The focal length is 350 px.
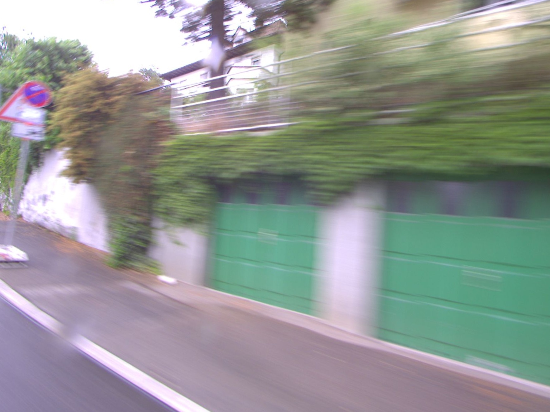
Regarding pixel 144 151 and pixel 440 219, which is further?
pixel 144 151

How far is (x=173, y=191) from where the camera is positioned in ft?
21.7

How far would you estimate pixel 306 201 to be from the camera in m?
5.36

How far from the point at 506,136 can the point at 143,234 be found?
19.9 ft

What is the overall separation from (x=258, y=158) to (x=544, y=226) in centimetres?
365

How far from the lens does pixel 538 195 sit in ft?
12.3

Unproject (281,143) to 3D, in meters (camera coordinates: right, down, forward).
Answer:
(0.10, -0.90, 5.34)

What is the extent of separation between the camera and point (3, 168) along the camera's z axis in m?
13.5

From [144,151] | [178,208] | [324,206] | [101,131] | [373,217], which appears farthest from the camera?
[101,131]

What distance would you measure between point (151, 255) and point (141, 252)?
0.19 m

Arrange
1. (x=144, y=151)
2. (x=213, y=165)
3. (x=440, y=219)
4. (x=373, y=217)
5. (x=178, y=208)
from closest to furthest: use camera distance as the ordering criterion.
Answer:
(x=440, y=219), (x=373, y=217), (x=213, y=165), (x=178, y=208), (x=144, y=151)

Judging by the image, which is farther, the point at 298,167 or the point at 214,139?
the point at 214,139

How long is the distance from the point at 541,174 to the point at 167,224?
19.0 feet

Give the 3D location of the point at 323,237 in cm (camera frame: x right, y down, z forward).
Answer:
(70, 45, 509)

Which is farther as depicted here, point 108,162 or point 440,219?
point 108,162

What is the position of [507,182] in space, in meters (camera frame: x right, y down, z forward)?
(2.60, -0.25, 3.92)

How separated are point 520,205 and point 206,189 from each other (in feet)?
15.0

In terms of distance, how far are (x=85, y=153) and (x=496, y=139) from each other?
7.68 meters

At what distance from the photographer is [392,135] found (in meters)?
4.43

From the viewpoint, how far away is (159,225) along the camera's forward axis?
696 cm

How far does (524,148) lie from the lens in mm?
3564

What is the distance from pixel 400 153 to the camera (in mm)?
4387

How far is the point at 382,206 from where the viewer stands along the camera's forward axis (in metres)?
4.68
